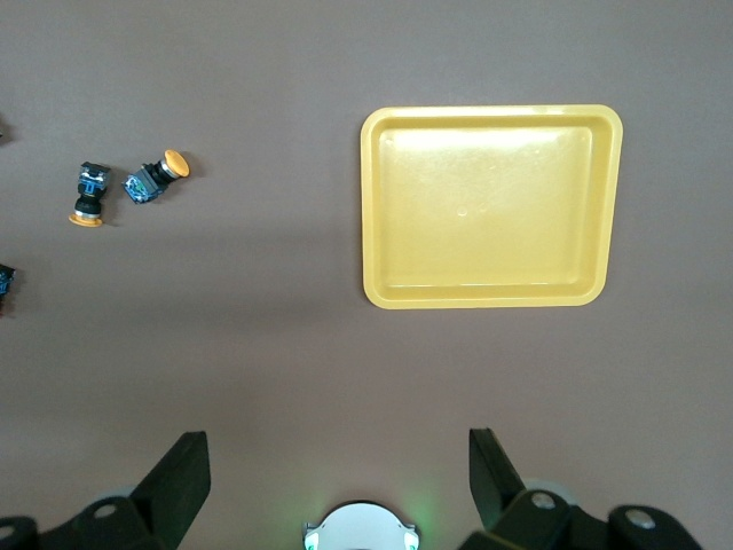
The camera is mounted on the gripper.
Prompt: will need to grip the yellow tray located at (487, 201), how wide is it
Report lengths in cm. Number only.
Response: 33.0

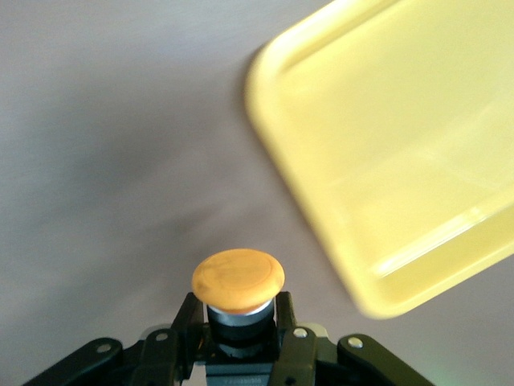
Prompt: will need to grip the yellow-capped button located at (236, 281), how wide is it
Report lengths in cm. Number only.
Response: 3.9

